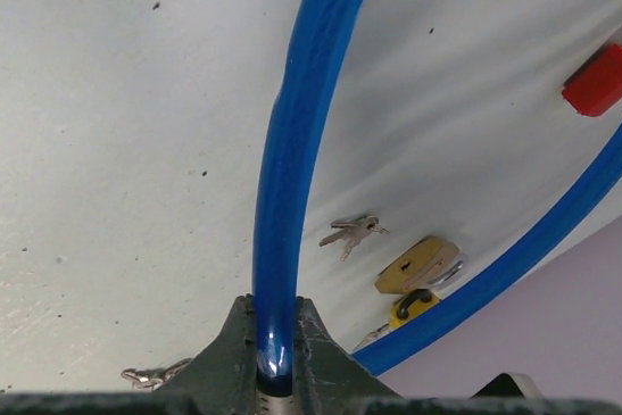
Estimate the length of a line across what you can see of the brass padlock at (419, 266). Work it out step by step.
Actual size ~ 5.9 cm
Edges: (384, 293), (450, 243)
Size in pixels = sqrt((450 - 384)**2 + (293 - 243)**2) = 83 px
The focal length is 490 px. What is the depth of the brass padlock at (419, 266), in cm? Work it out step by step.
Depth = focal length * actual size / size in pixels = 490 * 5.9 / 83 = 34.8 cm
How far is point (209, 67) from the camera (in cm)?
13.1
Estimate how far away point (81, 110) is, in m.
0.122
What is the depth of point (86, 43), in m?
0.109
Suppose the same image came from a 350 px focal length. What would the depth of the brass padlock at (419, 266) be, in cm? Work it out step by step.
Depth = focal length * actual size / size in pixels = 350 * 5.9 / 83 = 24.9 cm
